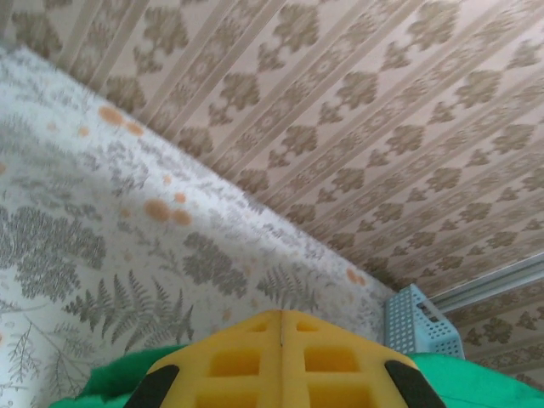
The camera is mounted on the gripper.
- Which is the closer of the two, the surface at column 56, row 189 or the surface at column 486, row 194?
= surface at column 56, row 189
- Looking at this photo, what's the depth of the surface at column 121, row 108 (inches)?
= 22.7
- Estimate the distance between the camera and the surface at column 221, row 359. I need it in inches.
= 2.8
